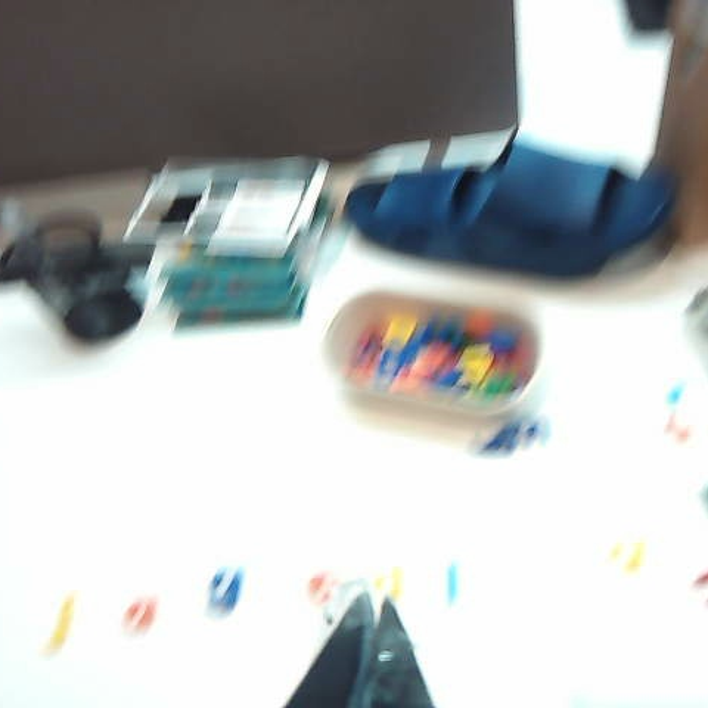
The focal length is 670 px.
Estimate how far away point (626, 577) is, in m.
0.46
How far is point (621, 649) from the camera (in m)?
0.43
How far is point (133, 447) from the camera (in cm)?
58.1
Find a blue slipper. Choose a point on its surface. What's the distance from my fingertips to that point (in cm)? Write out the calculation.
Where the fingertips would meet: pixel (373, 613), depth ≈ 9.6 cm
Blue slipper: pixel (540, 213), depth ≈ 57.9 cm
Forward = object depth − fingertip depth = 57.9 − 9.6 = 48.3 cm
Right of the fingertips ≈ 9.9 cm
Down from the fingertips ≈ -15.7 cm
Distance = √(forward² + right² + down²) = √(48.3² + 9.9² + (-15.7)²) = 51.7 cm
